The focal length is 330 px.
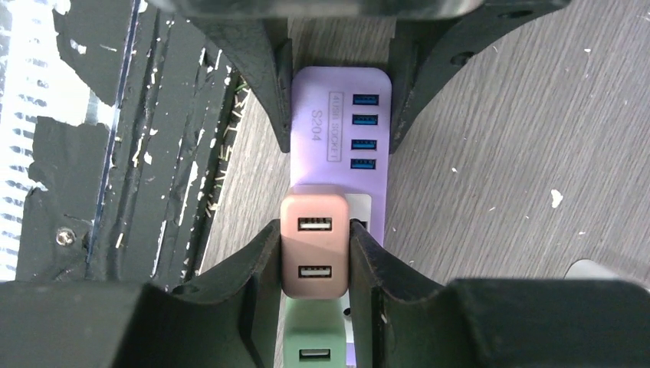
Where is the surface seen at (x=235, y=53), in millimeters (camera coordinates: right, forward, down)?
(-28, 110, -45)

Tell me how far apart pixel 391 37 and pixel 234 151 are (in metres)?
0.110

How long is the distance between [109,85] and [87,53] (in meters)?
0.020

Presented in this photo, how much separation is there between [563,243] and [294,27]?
0.202 m

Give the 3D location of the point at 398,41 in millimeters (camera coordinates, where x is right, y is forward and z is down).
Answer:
(36, 155, -68)

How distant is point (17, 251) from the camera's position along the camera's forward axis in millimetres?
208

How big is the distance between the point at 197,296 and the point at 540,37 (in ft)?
0.689

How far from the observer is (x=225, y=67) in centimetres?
18.7

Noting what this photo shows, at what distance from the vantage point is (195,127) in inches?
7.66

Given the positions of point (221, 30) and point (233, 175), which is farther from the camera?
point (233, 175)

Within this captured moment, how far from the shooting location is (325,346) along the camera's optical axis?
13.7 centimetres

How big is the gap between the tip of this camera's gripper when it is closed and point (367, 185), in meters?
0.036

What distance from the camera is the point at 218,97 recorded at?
0.625ft

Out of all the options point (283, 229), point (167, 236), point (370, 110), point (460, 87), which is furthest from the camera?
point (167, 236)

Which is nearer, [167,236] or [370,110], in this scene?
[370,110]

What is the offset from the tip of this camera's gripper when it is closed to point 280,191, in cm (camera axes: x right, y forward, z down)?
(-2.1, 5.0, -1.6)

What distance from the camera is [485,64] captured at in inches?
7.18

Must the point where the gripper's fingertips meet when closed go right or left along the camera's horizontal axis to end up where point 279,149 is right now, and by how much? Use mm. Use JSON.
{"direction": "left", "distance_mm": 21}

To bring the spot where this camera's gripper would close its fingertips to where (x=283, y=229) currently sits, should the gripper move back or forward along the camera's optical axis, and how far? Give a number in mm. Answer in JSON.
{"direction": "back", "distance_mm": 27}

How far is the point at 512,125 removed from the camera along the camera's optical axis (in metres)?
0.187

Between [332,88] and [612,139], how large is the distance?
0.164m

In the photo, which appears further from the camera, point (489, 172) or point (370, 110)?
point (489, 172)

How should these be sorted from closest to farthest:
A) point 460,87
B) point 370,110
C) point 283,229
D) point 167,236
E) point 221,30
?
point 221,30
point 283,229
point 370,110
point 460,87
point 167,236

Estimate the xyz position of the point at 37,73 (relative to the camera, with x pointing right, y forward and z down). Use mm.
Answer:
(-164, 189, -66)

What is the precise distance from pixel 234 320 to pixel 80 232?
18.8 centimetres

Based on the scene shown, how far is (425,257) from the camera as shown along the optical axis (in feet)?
0.664

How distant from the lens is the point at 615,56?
17.9 cm
